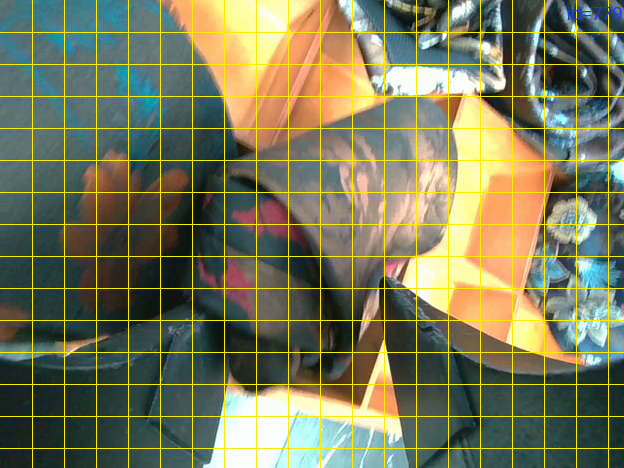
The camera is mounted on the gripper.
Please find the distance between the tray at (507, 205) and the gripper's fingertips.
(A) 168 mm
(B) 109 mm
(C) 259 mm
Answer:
(A)
